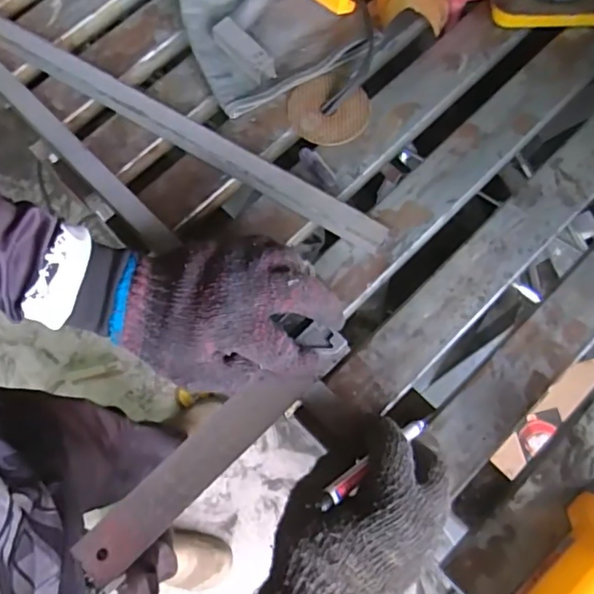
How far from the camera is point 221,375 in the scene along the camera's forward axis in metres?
0.390

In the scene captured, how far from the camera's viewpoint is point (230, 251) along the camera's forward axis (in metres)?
0.390

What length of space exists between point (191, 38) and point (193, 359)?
31.6cm

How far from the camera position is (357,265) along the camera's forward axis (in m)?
0.458

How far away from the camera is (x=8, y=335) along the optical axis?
131.2cm

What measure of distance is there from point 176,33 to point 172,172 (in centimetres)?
15.1

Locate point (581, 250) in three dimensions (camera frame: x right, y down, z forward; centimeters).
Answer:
(23.7, -3.8, 46.5)

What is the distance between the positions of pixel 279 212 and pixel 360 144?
9.7cm

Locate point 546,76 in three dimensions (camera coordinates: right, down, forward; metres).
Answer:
(0.225, -0.199, 0.510)

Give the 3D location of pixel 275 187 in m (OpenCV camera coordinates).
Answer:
(-0.018, -0.090, 0.460)

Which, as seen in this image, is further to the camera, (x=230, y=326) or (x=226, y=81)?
(x=226, y=81)

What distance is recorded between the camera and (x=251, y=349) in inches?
14.40

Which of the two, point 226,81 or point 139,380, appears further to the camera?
point 139,380

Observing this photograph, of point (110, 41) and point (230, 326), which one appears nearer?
point (230, 326)

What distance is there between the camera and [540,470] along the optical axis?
1.327 ft

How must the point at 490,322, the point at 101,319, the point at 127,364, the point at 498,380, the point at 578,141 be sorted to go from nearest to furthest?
1. the point at 101,319
2. the point at 498,380
3. the point at 578,141
4. the point at 490,322
5. the point at 127,364

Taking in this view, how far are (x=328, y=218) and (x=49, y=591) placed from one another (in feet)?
1.206

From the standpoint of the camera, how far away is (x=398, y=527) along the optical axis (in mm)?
316

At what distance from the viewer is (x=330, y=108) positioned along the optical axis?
503 millimetres

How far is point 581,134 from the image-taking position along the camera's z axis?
1.596 ft

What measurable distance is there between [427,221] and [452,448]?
0.185 metres

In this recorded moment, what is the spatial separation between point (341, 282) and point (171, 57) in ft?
0.920

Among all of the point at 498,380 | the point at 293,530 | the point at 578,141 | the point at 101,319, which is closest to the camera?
the point at 293,530
